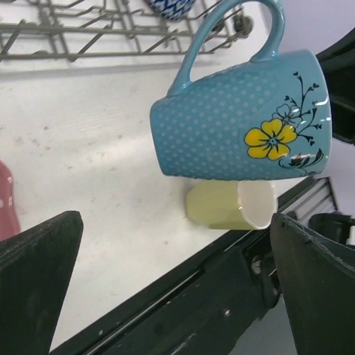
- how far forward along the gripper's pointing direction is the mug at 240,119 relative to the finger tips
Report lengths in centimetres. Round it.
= 6
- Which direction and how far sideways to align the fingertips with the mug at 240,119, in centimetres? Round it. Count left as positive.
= -4
